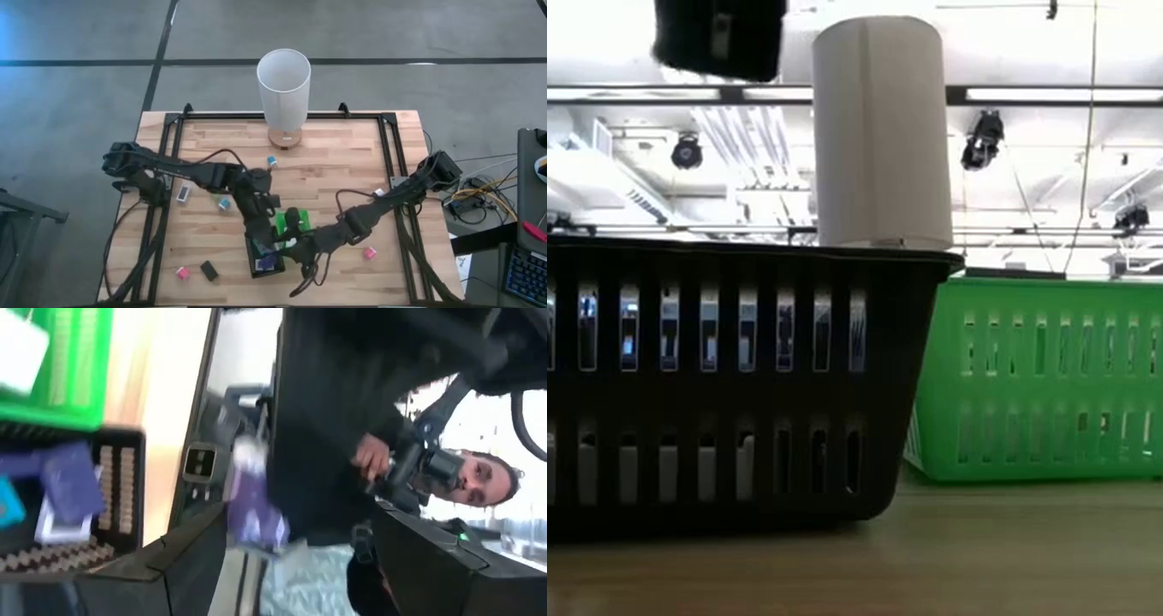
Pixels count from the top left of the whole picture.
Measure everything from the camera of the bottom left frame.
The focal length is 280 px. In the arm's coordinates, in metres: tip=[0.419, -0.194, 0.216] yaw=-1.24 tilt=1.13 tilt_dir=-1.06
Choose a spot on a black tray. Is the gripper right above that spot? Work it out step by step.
Black tray: at (112, 487)
Spot straight below the gripper: (41, 471)
Offset right in the image: about 0.054 m
Offset up in the image: about -0.026 m
Image right, in the arm's axes = (cos(yaw), sin(yaw)) = (cos(-1.24), sin(-1.24)) = (0.325, -0.946)
Image up, in the arm's axes = (-sin(yaw), cos(yaw)) = (0.946, 0.325)
Move = offset right * image right + offset up * image up = 0.054 * (0.325, -0.946) + (-0.026) * (0.946, 0.325) = (-0.007, -0.060) m
Goal = tip + move = (0.419, -0.194) + (-0.007, -0.060) = (0.412, -0.254) m
Distance to move = sqrt((-0.007)^2 + (-0.060)^2) = 0.060 m
Lined up (within 0.02 m)? 0.060 >= 0.02, so no
